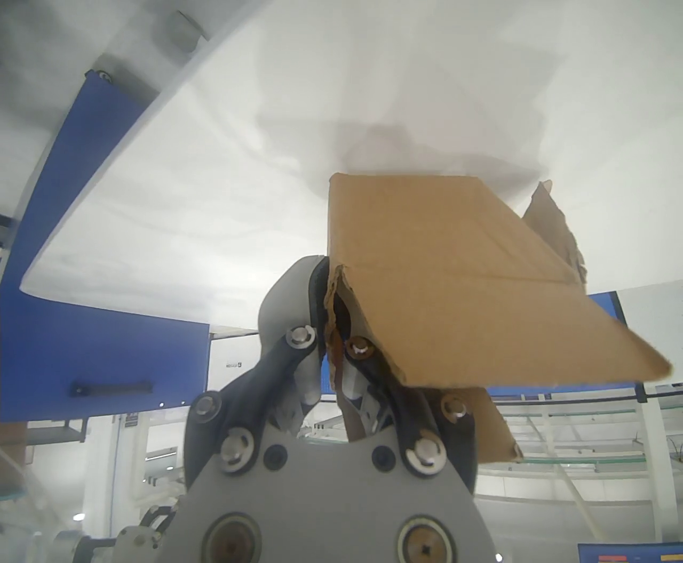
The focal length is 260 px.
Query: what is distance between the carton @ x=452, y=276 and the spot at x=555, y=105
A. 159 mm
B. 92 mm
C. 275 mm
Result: B. 92 mm
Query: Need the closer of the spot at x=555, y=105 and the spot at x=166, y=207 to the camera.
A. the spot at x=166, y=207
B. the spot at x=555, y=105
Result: B. the spot at x=555, y=105
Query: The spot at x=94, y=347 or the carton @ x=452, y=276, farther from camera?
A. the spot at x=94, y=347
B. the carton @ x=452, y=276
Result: A. the spot at x=94, y=347
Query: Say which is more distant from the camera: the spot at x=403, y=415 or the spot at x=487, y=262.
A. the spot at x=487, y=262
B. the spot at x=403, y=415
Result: A. the spot at x=487, y=262
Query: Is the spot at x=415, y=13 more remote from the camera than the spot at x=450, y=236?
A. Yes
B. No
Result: B. No
